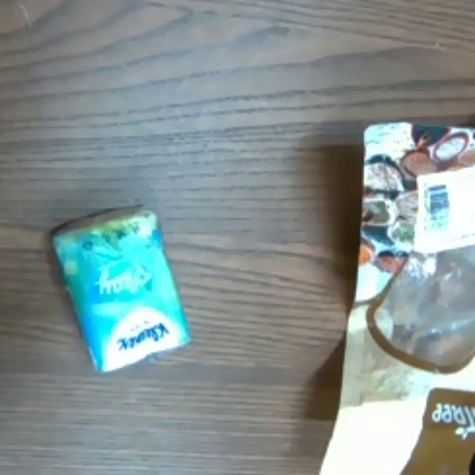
Would taping a card over the left half of the image leave the teal packet located at (x=111, y=254) mostly uncovered? -> no
Sorting the image centre and the teal packet located at (x=111, y=254) by x ascending, which comes first, the object or the centre? -> the object
